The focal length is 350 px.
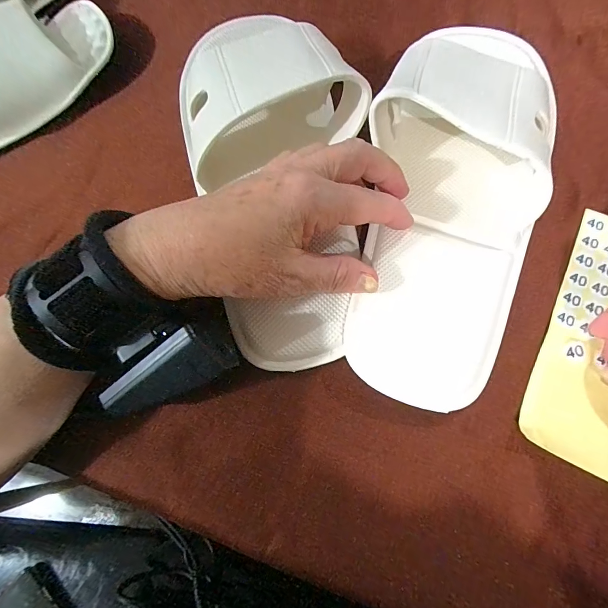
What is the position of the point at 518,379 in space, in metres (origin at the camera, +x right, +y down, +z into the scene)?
(0.123, 0.043, 0.198)

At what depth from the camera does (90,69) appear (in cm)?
27.7

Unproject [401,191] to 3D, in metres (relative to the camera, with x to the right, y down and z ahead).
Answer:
(0.060, -0.069, 0.213)

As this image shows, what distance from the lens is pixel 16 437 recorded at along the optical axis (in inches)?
6.85

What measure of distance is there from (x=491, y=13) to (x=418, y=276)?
25.9cm

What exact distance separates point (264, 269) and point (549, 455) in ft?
0.588

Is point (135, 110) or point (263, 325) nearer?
point (263, 325)

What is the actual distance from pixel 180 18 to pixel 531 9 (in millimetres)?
304

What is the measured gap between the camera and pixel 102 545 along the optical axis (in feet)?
1.673

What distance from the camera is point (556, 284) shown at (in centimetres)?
21.3

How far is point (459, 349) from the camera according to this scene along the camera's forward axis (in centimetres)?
19.6

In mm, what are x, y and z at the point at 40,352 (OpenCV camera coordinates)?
(-125, 23, 165)

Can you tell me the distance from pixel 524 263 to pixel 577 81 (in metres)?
0.170

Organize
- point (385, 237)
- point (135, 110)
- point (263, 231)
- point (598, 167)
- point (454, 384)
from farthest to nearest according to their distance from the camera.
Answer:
point (135, 110)
point (598, 167)
point (385, 237)
point (454, 384)
point (263, 231)

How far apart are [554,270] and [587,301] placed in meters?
0.026

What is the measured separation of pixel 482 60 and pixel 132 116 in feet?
0.888

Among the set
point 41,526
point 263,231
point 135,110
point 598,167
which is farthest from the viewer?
point 41,526

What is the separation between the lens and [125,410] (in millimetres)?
190

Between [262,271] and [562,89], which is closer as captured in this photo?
[262,271]

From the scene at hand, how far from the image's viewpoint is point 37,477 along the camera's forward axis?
2.649 ft

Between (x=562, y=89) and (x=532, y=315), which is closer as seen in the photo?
(x=532, y=315)

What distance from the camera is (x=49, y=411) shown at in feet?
0.601

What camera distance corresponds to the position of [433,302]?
0.671 ft
